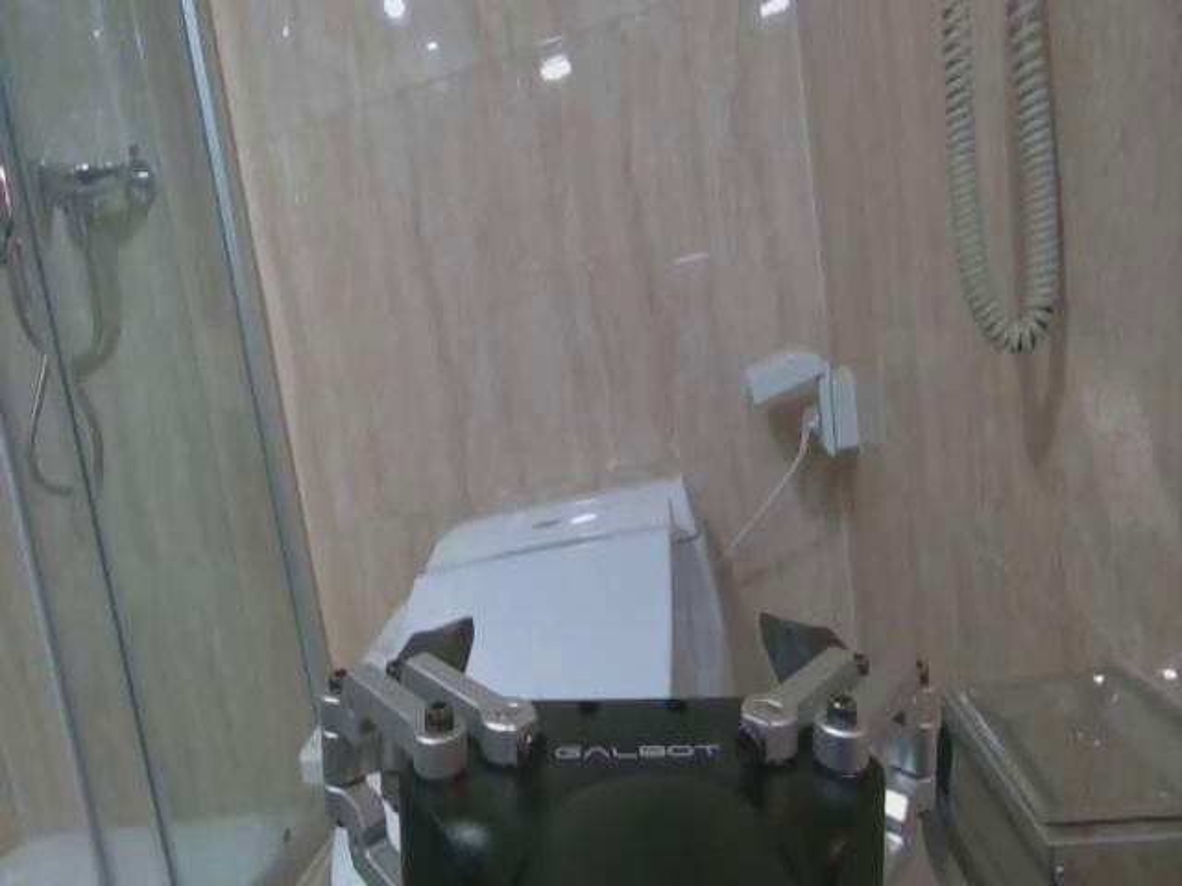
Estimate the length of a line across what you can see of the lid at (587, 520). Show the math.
Real span ≈ 40.5 cm
Edges: (442, 539), (689, 507)
Span in the image = √((689 - 442)² + (539 - 507)²) = 249 px
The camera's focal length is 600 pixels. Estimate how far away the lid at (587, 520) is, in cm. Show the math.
Distance = focal length × real span / span in the image = 600 × 40.5 / 249 = 97.6 cm
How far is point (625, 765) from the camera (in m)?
0.132
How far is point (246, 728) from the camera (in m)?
1.127
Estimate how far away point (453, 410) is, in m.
1.192
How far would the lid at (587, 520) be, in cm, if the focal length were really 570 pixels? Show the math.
Distance = focal length × real span / span in the image = 570 × 40.5 / 249 = 92.7 cm
